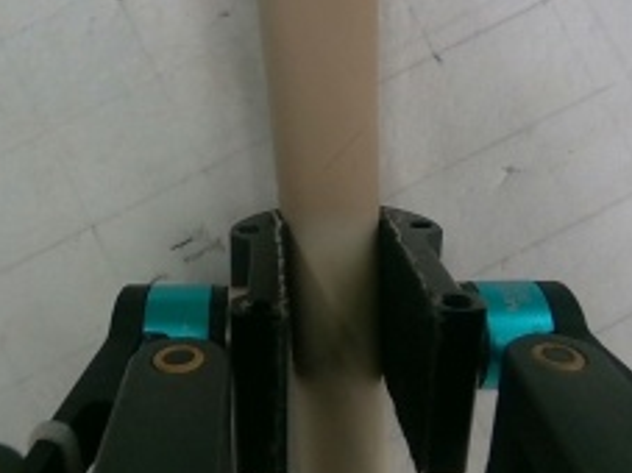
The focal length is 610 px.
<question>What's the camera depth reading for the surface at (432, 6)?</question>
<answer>roughly 11.3 cm</answer>
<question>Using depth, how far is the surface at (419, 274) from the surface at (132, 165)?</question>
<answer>roughly 5.8 cm</answer>
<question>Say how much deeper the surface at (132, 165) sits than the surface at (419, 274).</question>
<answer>roughly 3.1 cm</answer>
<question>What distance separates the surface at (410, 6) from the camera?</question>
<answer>roughly 11.3 cm</answer>
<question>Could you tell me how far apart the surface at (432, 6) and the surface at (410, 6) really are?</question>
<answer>roughly 0.4 cm</answer>
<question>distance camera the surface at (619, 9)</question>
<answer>roughly 11.6 cm</answer>
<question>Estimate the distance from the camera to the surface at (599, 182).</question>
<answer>roughly 11.4 cm</answer>
